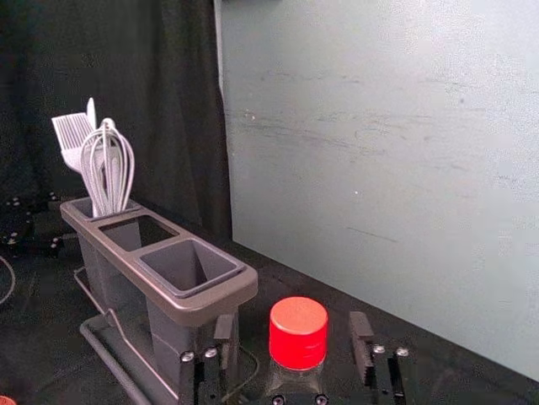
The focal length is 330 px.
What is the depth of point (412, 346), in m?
0.375
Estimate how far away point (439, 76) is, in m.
0.586
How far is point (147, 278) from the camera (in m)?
0.208
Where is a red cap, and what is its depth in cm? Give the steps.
Position in the image: (299, 333)
Edge pixels: (298, 296), (298, 371)
Apparent span = 371 − 296 = 75 px
Actual span ≈ 3.6 cm
Distance from the camera = focal length × actual span / apparent span = 330 × 3.6 / 75 = 15.8 cm
